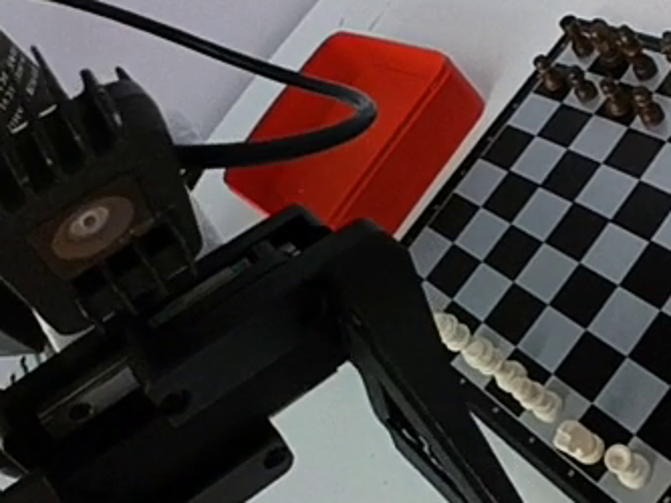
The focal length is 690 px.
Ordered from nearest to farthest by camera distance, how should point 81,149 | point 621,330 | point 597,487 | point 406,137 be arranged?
point 81,149 → point 597,487 → point 621,330 → point 406,137

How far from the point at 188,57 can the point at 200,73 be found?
26mm

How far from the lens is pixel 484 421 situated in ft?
1.27

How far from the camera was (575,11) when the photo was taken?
528mm

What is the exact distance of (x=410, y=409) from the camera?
15.2cm

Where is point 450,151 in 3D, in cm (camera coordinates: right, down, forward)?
(8.9, -7.8, 53.3)

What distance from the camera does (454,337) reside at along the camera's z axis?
0.38 m

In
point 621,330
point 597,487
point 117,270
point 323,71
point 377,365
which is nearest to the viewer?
point 117,270

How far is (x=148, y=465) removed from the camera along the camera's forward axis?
0.18 m

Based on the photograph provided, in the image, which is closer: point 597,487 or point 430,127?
point 597,487

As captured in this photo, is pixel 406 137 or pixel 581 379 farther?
pixel 406 137

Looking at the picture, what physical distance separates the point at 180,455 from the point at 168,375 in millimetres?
41

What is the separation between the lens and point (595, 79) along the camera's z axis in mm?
458

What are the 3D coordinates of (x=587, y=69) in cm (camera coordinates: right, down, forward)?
(18.0, -13.4, 46.7)

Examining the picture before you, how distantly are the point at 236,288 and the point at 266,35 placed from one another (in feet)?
2.44

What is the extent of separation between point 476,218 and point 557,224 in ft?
0.21

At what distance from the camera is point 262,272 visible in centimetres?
16.7

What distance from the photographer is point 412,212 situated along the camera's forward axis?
1.761 feet

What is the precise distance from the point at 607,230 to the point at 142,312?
31.0cm

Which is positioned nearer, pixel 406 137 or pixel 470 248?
pixel 470 248

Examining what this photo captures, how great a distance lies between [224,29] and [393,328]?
0.74m

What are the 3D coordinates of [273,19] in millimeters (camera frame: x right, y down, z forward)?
(-83, -294, 847)

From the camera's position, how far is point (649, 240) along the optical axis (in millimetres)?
369
